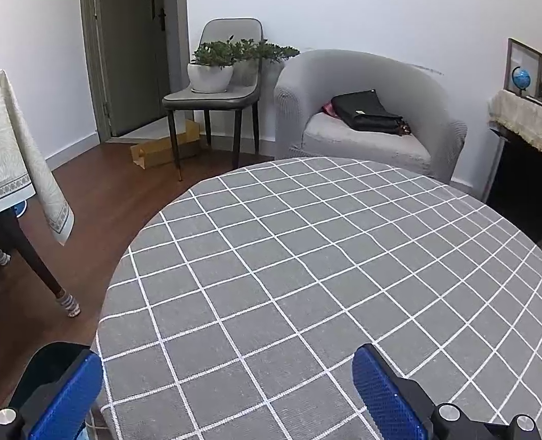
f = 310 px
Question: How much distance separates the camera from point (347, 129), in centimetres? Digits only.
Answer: 117

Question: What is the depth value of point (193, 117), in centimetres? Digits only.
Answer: 189

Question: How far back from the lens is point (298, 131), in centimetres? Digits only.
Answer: 109

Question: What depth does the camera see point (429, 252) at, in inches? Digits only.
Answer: 11

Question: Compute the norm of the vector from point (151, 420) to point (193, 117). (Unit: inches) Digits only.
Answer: 77

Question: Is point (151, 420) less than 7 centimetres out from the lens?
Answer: no

